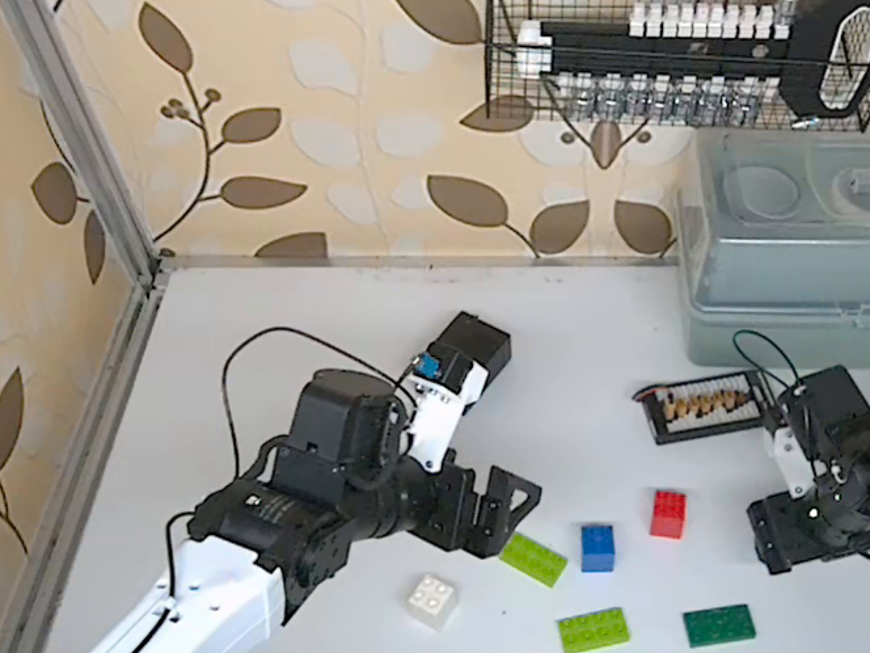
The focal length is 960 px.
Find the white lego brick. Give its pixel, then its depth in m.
(431, 601), 0.904 m
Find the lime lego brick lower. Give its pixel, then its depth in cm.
(592, 631), 91.6 cm
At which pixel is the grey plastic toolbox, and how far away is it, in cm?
(799, 244), 96.0 cm
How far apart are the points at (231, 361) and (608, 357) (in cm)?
54.8
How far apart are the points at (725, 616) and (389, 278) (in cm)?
58.7
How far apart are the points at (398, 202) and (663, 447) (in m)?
0.450
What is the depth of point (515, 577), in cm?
96.5
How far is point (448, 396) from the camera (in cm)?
72.5
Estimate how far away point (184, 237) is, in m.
1.245
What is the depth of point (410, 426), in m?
0.716
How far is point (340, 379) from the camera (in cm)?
68.0
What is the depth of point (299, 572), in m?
0.579
